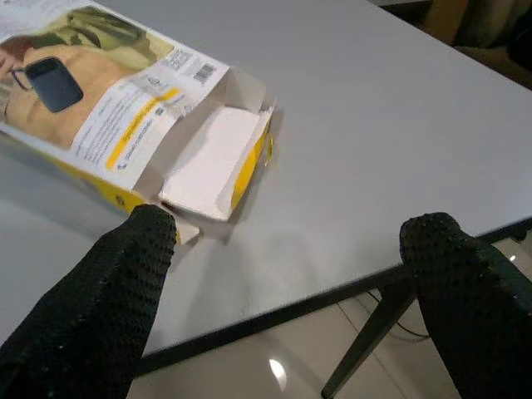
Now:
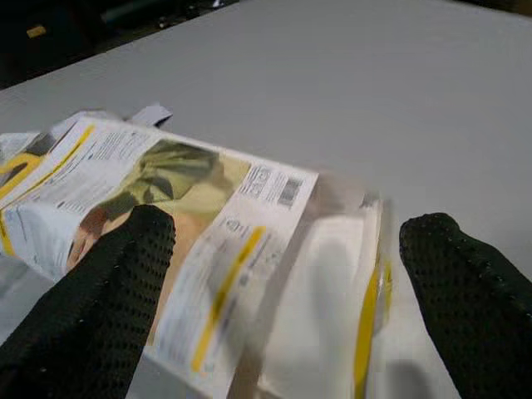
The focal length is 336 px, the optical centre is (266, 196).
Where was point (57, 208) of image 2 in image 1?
out of view
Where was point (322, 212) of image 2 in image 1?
[229, 103]
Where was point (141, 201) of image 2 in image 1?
[68, 42]
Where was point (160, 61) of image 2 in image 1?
out of view
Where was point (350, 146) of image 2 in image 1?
[258, 71]
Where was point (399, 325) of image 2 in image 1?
[272, 176]
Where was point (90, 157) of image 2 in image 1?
[6, 2]
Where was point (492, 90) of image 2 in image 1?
[369, 57]
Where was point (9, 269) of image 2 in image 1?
out of view
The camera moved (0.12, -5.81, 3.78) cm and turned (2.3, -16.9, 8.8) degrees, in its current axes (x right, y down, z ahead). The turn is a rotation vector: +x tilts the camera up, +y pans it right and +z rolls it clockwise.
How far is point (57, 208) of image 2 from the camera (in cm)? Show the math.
In image 1: out of view, so can't triangulate
Depth by eye ≈ 15.5 cm
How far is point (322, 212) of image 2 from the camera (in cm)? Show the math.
In image 1: (229, 103)
Lens distortion: small
With the camera's turn undone = (229, 103) rotated by (-2.3, 16.9, -8.8) degrees = (316, 116)
Shift in y = 116 - 212 = -96 px
Pixels from centre = 116 - 196 = -80 px
Depth = (focal length · move down - pixels from centre · move ahead) / shift = (336 · (-5.81) - (-80) · 3.78) / (-96) = (-1952.16 - (-302.4)) / (-96) = -1649.76 / (-96) = 17.2 cm
